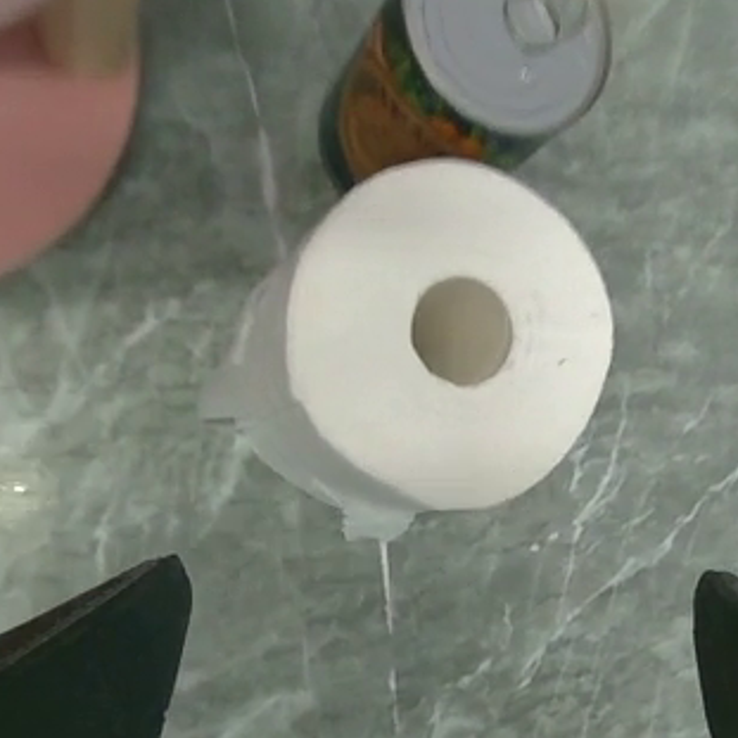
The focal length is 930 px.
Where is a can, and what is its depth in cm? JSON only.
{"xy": [466, 58], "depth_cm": 29.1}
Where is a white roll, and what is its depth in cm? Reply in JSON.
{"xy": [430, 342], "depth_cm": 29.7}
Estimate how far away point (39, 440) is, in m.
0.335
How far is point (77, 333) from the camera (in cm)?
34.2
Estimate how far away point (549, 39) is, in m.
0.304
